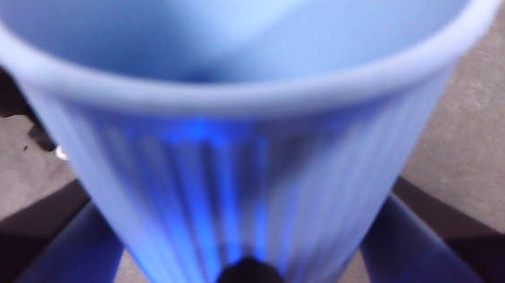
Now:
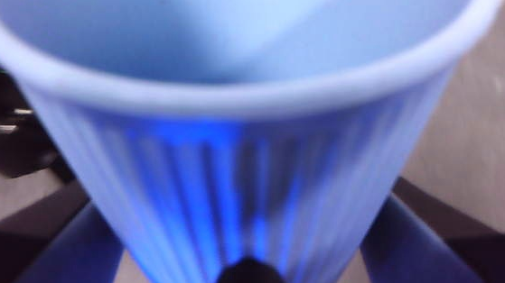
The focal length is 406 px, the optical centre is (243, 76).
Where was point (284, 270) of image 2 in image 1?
moved
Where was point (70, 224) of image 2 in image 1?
on the gripper
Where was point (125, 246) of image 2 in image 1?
on the gripper
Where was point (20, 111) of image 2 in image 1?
out of view
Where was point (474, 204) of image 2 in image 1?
[437, 151]
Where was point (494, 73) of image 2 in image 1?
hidden
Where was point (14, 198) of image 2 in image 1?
out of view
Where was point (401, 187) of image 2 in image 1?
on the gripper
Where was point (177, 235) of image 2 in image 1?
on the gripper
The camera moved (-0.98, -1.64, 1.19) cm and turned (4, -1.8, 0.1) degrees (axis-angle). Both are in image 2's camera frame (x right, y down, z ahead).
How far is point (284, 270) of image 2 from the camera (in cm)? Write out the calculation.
Same point in image 1: it moved, so can't triangulate
Depth: about 7.7 cm
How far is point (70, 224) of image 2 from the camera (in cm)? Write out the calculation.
Same point in image 1: it moves with the camera, so can't triangulate
Depth: about 7.6 cm
